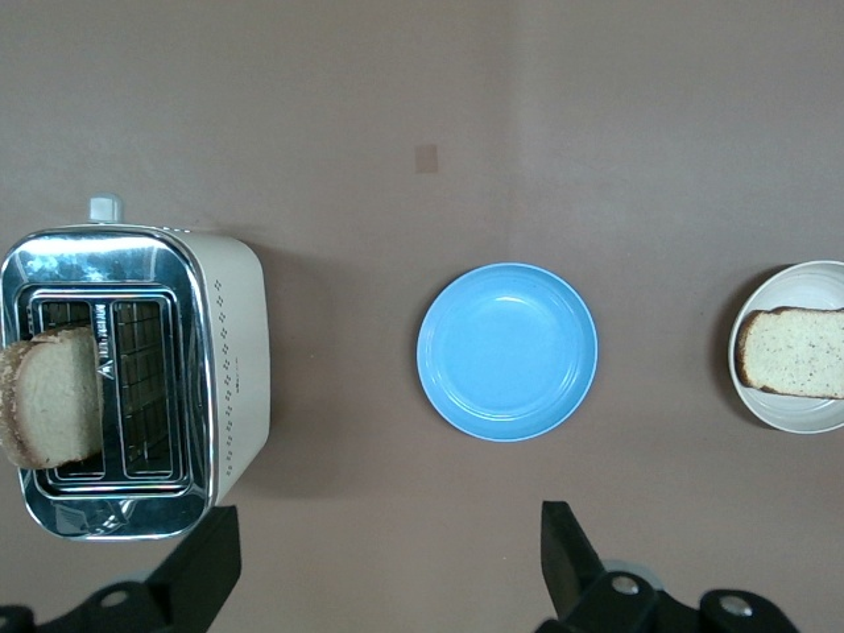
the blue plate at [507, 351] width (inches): 7.9
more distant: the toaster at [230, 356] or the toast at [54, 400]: toaster
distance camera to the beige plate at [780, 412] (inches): 23.1
